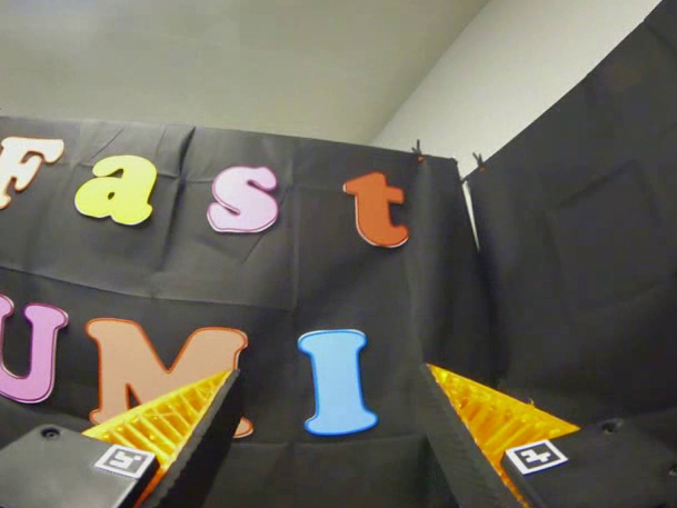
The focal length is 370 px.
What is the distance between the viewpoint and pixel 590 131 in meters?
0.83

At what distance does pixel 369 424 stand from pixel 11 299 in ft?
2.99

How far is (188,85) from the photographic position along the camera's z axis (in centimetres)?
213.9

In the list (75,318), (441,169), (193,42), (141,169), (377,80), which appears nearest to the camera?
(75,318)

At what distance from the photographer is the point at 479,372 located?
3.099ft

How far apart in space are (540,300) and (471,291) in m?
0.22

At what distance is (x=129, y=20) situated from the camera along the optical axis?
1.48 m

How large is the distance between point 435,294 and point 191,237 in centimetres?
66.4

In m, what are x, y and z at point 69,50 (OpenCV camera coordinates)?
(-1.748, -1.492, 1.542)

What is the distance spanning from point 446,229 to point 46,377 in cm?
117.6

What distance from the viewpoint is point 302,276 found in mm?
898

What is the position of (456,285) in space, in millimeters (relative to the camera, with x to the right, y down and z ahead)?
(349, 105, 1043)

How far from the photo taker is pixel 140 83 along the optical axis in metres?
2.03

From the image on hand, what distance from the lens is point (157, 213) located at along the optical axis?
86.5cm

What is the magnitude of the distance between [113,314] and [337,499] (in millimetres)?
688

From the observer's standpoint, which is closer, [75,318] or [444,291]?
[75,318]

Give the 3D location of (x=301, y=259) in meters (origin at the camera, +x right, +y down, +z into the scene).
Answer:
(-0.091, 0.015, 0.921)

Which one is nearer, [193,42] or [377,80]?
[193,42]

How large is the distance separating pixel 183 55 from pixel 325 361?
222.6cm

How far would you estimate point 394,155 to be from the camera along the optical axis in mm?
1203

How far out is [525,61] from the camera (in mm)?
1265

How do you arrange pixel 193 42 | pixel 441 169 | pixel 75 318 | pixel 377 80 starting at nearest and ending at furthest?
pixel 75 318 → pixel 441 169 → pixel 193 42 → pixel 377 80
